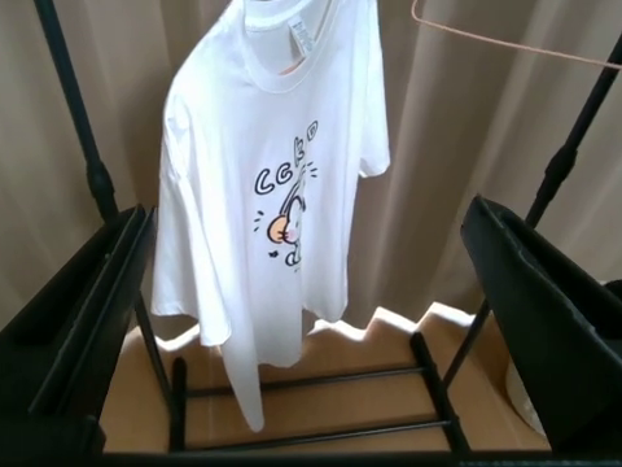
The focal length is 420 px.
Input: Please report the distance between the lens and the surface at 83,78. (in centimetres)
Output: The camera is 71.2 centimetres from the surface at 83,78.
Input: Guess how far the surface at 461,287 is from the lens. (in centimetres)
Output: Around 142.0 centimetres.
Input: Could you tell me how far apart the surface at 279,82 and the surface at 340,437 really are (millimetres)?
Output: ~994 millimetres
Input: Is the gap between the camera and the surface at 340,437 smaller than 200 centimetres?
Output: Yes.
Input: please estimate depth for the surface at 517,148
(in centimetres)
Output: Roughly 104.5 centimetres from the viewpoint.
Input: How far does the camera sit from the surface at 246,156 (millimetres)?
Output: Close to 513 millimetres.
